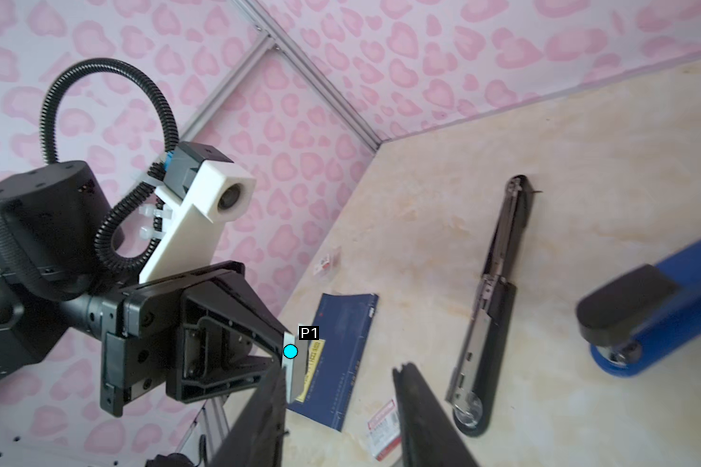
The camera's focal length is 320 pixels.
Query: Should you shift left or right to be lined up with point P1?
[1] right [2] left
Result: 2
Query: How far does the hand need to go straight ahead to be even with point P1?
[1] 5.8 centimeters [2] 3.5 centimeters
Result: 1
